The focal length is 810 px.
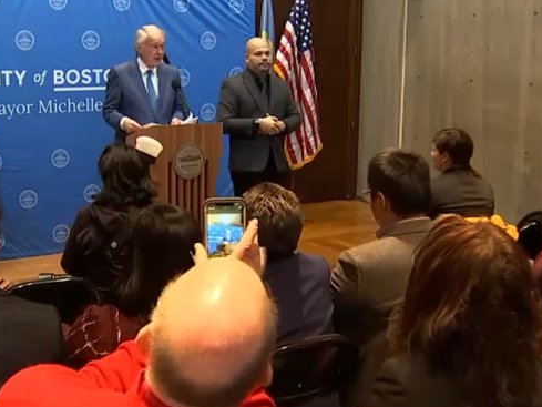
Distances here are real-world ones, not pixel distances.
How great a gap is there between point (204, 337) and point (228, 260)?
172 mm

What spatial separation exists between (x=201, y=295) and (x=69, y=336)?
1.17 m

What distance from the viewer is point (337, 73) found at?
8424mm

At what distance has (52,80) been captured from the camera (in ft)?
19.4

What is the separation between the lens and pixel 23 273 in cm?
552

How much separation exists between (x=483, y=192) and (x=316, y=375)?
1856mm

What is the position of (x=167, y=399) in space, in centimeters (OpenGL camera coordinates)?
(-14, -26, -106)

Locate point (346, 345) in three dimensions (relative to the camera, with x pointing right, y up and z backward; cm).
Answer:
(21, -39, -224)

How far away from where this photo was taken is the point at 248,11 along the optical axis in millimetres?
7128

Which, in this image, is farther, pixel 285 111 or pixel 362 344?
pixel 285 111

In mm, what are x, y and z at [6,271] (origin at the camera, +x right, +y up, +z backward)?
(-1859, -475, -5577)

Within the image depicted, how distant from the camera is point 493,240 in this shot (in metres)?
1.65

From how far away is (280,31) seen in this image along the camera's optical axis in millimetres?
7738

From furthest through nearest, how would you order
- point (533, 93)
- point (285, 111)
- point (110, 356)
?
point (533, 93) → point (285, 111) → point (110, 356)

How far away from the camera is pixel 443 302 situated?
1621 mm

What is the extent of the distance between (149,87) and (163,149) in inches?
34.3

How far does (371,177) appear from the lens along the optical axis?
2.88 metres

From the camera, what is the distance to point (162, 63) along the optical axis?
5.27 meters

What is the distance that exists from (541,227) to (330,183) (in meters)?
5.02

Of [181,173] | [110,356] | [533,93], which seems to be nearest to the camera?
[110,356]

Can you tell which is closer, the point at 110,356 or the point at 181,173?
the point at 110,356

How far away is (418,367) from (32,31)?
4945 mm

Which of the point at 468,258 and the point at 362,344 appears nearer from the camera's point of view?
the point at 468,258
